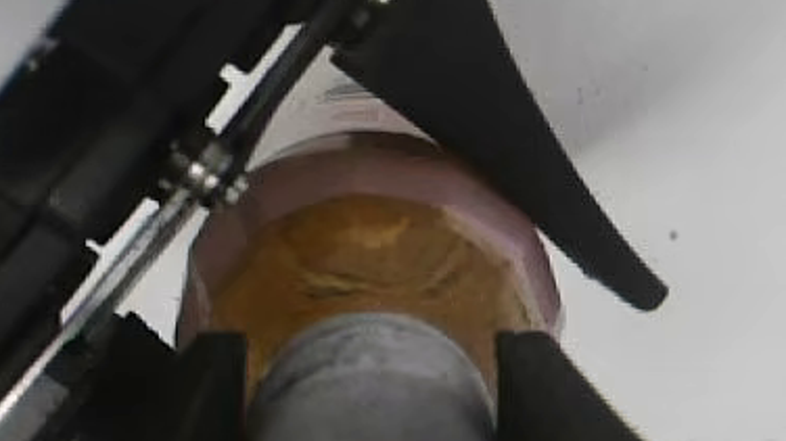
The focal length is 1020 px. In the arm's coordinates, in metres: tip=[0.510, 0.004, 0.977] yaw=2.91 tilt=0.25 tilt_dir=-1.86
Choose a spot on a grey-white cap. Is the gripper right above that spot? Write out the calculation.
Grey-white cap: pixel (373, 437)
Where the gripper would land: (375, 415)
Offset right in the picture ~ -0.001 m
Offset up in the picture ~ 0.004 m
Picture right, in the arm's axes = (cos(yaw), sin(yaw)) = (cos(2.91), sin(2.91)) = (-0.973, 0.230)
Picture up, in the arm's axes = (-sin(yaw), cos(yaw)) = (-0.230, -0.973)
Move = offset right * picture right + offset up * picture up = -0.001 * (-0.973, 0.230) + 0.004 * (-0.230, -0.973) = (0.000, -0.004) m
Goal = tip + move = (0.510, 0.004) + (0.000, -0.004) = (0.510, 0.000) m
Length of the move = sqrt(0.000**2 + (-0.004)**2) = 0.004 m
Lined up (within 0.02 m)? 0.004 < 0.02, so yes
